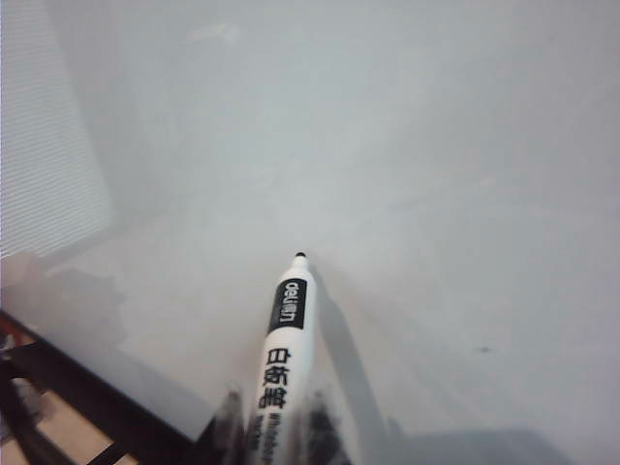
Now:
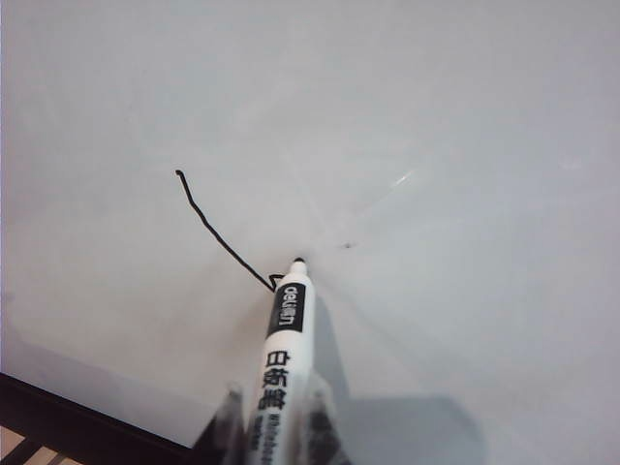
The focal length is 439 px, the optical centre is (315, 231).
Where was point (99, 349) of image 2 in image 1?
[211, 388]
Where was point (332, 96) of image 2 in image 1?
[486, 200]
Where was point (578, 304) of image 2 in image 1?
out of view
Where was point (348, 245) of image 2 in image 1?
[485, 348]
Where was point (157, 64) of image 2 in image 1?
[302, 150]
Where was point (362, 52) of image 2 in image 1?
[528, 163]
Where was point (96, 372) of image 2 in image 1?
[205, 407]
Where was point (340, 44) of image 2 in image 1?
[503, 152]
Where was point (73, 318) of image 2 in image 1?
[191, 356]
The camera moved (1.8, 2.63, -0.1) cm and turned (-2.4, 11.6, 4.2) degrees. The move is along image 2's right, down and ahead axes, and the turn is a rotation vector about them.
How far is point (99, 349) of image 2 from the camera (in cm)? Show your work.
Match in image 1: (211, 388)
Lens distortion: small
With the camera's turn undone = (211, 388) rotated by (2.4, -11.6, -4.2) degrees = (126, 388)
Parallax in y = 388 - 349 = 39 px
Pixels from centre = 388 - 231 = 157 px
Depth = (focal length · move down - pixels from centre · move ahead) / parallax = (439 · 2.63 - 157 · (-0.1)) / 39 = (1154.57 - (-15.7)) / 39 = 1170.27 / 39 = 30.0 cm
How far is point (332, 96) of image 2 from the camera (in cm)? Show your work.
Match in image 1: (486, 200)
Lens distortion: small
With the camera's turn undone = (486, 200) rotated by (2.4, -11.6, -4.2) degrees = (387, 175)
Parallax in y = 175 - 96 = 79 px
Pixels from centre = 175 - 231 = -56 px
Depth = (focal length · move down - pixels from centre · move ahead) / parallax = (439 · 2.63 - (-56) · (-0.1)) / 79 = (1154.57 - 5.6) / 79 = 1148.97 / 79 = 14.5 cm
